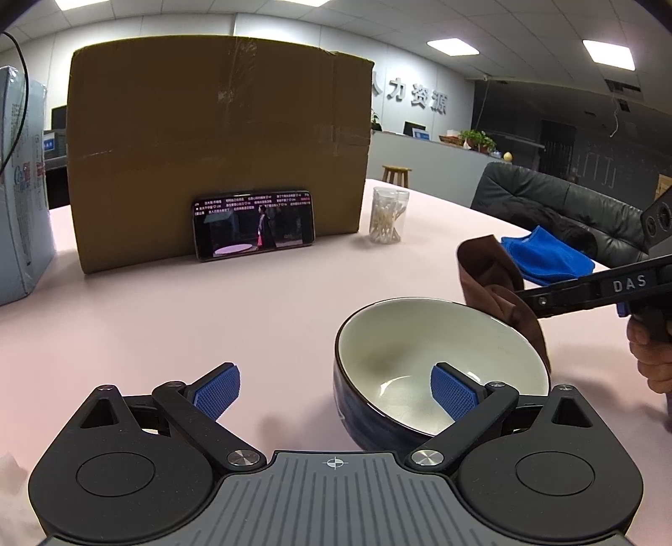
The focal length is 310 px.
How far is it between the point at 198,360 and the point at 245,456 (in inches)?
6.44

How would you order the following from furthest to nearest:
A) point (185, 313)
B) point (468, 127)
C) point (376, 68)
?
point (468, 127) → point (376, 68) → point (185, 313)

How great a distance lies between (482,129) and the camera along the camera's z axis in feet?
16.88

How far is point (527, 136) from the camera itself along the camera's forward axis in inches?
181.20

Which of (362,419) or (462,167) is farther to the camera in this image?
(462,167)

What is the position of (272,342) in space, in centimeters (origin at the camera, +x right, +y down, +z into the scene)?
(-4.9, 3.9, 23.3)

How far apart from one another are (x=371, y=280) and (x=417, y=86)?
5.42 meters

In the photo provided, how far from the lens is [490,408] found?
0.08 meters

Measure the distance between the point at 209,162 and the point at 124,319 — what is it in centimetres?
20.9

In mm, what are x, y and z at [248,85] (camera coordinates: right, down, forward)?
(-108, -251, 315)

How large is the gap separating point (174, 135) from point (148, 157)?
0.04 meters

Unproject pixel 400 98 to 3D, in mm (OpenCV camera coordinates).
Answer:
(1028, -3116, 4322)

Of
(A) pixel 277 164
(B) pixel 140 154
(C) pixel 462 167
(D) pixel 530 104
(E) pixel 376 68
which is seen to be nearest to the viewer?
(B) pixel 140 154

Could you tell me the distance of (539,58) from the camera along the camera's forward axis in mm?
2707

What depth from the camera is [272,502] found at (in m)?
0.05

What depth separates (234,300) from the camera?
285mm

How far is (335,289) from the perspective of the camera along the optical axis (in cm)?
32.3

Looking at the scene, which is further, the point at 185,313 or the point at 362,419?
the point at 185,313

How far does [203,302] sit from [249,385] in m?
0.12

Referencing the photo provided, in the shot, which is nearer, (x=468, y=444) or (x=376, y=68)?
(x=468, y=444)

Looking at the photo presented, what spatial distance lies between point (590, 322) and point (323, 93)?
46.0 cm

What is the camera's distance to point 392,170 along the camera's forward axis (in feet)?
8.81

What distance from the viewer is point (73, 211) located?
26.0cm
